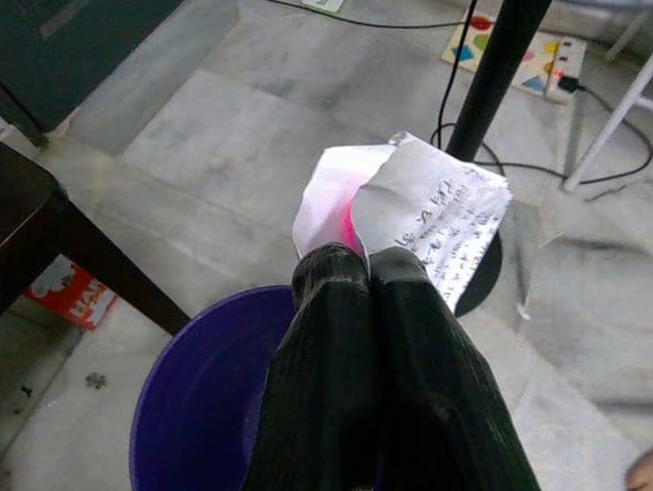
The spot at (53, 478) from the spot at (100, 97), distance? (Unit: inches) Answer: about 28.5 inches
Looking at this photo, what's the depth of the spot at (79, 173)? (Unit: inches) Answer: about 33.2 inches
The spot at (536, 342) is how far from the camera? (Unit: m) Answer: about 0.697 meters
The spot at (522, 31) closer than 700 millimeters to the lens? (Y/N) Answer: Y
